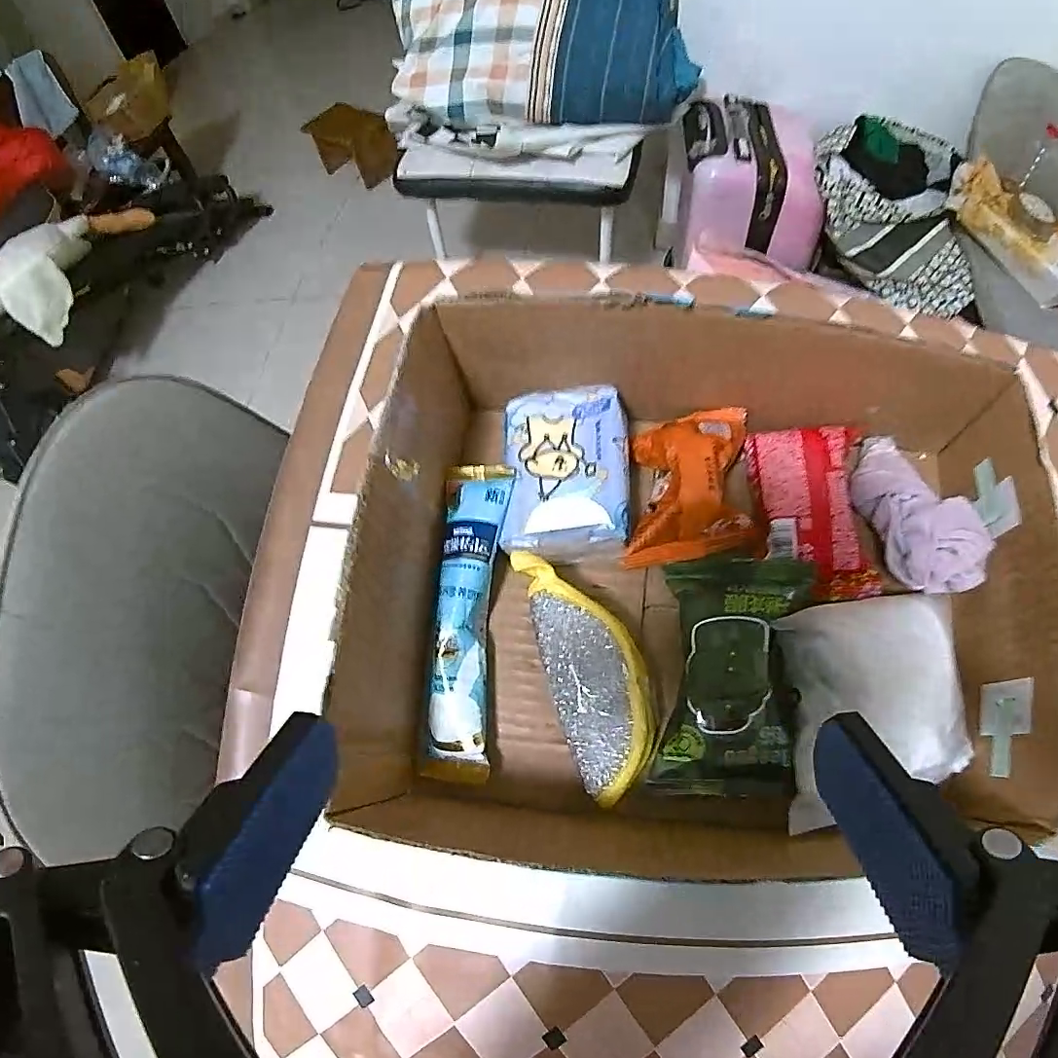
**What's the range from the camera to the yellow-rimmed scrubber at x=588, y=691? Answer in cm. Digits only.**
27.4

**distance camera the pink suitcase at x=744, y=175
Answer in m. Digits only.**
0.743

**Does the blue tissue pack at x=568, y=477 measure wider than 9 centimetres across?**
Nope.

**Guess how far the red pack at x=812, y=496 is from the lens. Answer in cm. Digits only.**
29.7

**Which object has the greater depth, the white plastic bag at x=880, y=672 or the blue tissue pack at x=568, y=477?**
blue tissue pack

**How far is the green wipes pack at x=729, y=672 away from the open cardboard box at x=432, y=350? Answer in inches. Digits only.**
8.5

